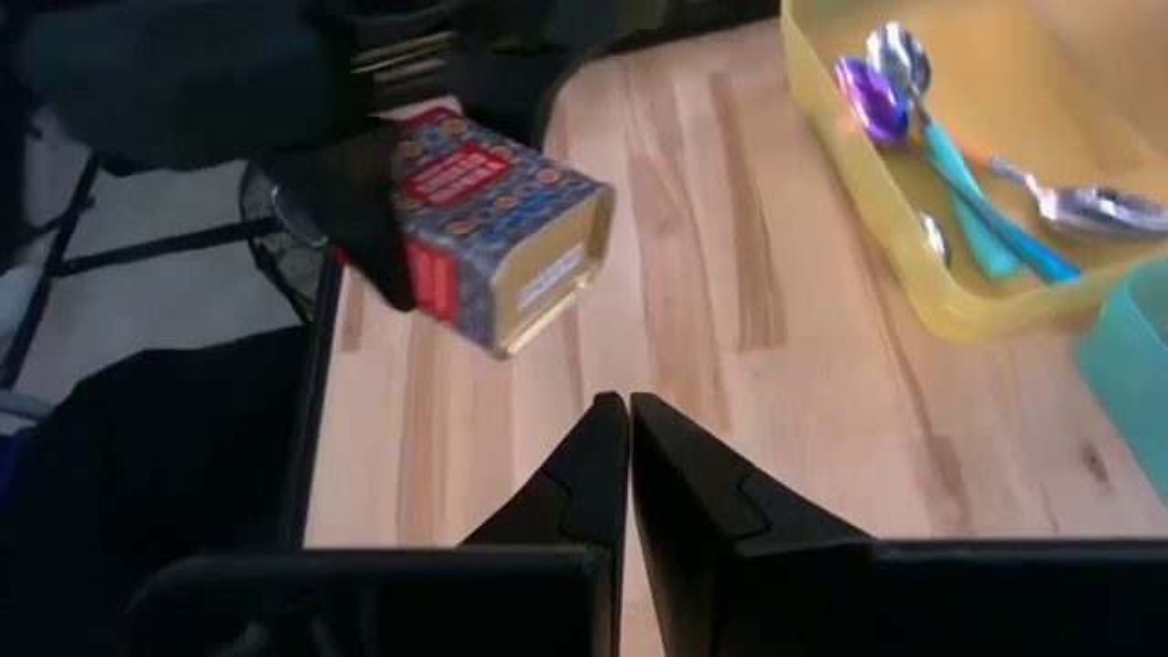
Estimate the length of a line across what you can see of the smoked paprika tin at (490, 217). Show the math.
Real span ≈ 7.0 cm
Edge pixels: (441, 320), (524, 147)
Apparent span = √((524 − 441)² + (320 − 147)²) = 192 px
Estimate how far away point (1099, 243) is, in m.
0.331
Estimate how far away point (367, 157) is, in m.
0.157
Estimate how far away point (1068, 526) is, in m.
0.284
